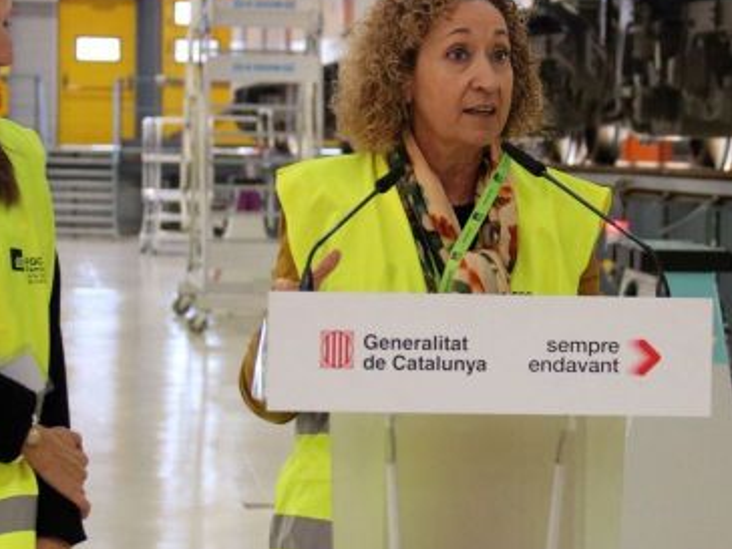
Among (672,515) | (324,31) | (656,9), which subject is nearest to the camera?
(672,515)

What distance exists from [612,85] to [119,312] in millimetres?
4184

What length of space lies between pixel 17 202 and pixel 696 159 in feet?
42.0

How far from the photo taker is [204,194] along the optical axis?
1566cm

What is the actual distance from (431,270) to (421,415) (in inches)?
8.9

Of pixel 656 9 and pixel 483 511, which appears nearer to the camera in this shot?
pixel 483 511

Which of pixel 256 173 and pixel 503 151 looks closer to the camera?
pixel 503 151

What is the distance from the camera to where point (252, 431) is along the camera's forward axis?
33.4 feet

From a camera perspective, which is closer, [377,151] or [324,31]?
[377,151]

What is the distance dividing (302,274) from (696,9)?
1010 cm

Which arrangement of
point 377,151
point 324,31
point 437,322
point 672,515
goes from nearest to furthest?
point 437,322
point 377,151
point 672,515
point 324,31

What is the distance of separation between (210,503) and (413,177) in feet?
18.0

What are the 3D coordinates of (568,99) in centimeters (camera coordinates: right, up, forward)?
(135, 117, 1561)

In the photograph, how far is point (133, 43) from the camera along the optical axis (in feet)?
120

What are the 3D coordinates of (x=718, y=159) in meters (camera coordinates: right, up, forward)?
(2.24, 0.73, 14.80)

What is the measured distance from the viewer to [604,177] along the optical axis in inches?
538

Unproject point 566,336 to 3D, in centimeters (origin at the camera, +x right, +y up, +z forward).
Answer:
(21, -6, 243)

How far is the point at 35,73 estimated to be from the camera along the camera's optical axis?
3595cm

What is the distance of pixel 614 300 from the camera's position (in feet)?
7.97

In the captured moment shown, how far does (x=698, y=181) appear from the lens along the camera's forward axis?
1074 cm

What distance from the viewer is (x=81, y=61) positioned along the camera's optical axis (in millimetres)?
36332

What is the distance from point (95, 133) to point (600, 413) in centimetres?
3405

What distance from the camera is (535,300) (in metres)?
2.44
